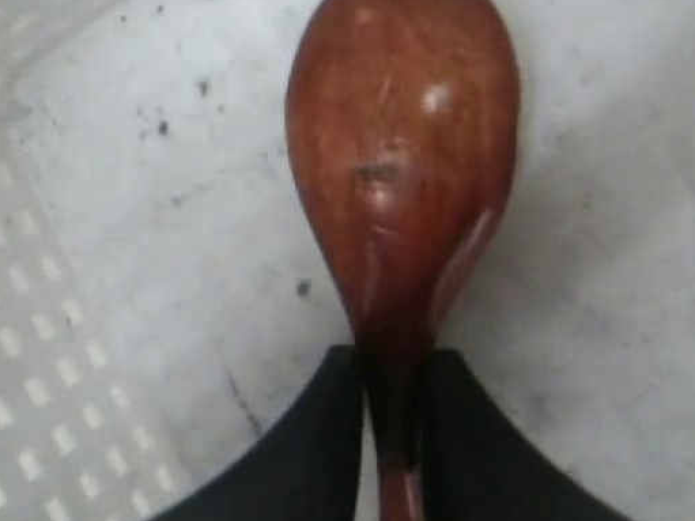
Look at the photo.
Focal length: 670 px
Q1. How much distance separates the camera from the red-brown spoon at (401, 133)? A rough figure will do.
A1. From where the picture was taken, the red-brown spoon at (401, 133) is about 4in away.

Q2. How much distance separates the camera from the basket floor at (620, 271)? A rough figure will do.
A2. From where the picture was taken, the basket floor at (620, 271) is about 5in away.

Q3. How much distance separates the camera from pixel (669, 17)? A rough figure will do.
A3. From where the picture was taken, pixel (669, 17) is about 4in away.

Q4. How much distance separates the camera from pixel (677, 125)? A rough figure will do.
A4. From where the picture was taken, pixel (677, 125) is about 5in away.

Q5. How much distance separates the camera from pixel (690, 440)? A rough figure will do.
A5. From where the picture was taken, pixel (690, 440) is about 5in away.

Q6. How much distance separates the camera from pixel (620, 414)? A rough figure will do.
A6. From where the picture was taken, pixel (620, 414) is about 5in away.

